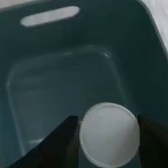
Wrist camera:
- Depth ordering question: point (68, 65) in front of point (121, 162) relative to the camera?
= nope
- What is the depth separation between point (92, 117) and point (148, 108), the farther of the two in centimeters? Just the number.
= 11.7
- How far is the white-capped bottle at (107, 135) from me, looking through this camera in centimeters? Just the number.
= 9.9
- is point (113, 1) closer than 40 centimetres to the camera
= yep
